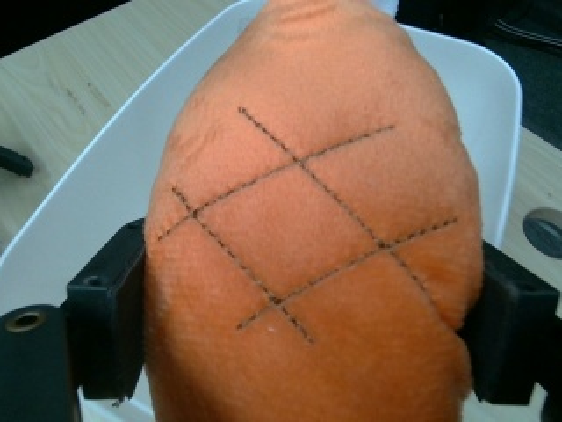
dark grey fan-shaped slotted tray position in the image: no dark grey fan-shaped slotted tray in this image
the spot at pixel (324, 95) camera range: 6.4 centimeters
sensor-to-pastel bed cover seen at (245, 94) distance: not in this picture
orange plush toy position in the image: (315, 231)
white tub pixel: (462, 80)
